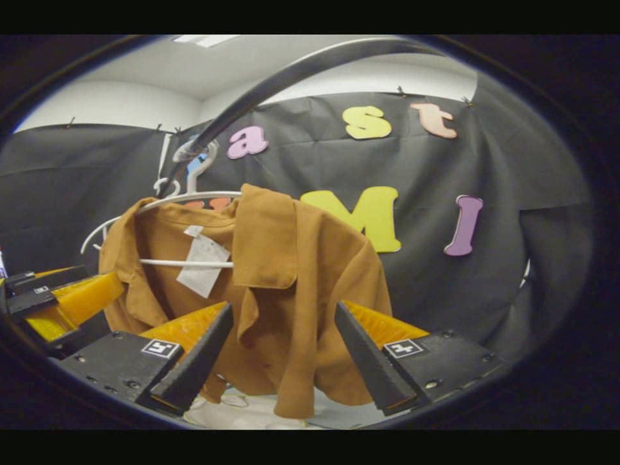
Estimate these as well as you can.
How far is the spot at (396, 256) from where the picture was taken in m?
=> 0.634 m.
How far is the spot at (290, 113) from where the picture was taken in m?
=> 0.678 m.
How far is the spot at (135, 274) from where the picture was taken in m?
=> 0.147 m.
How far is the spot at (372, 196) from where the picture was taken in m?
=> 0.640 m.
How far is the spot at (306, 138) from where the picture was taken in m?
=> 0.679 m.
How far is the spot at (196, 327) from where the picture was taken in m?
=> 0.087 m.
